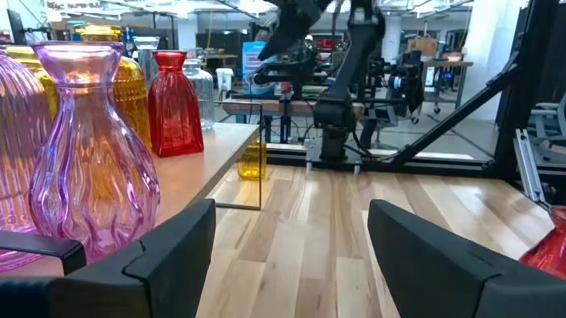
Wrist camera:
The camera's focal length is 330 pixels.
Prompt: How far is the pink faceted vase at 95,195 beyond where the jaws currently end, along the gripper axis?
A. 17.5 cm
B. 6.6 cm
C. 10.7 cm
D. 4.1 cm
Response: D

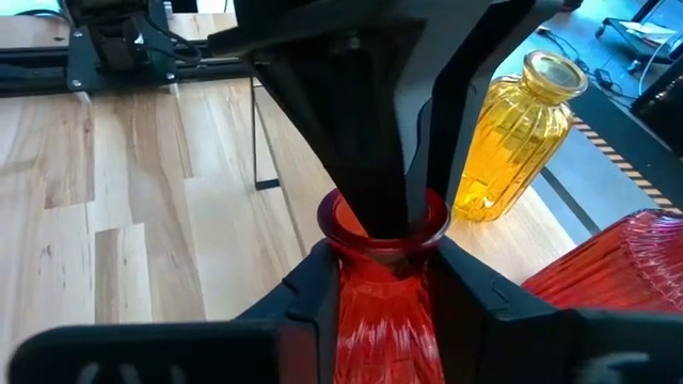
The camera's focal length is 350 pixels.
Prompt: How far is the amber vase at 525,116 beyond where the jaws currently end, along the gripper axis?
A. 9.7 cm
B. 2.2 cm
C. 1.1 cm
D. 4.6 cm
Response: A

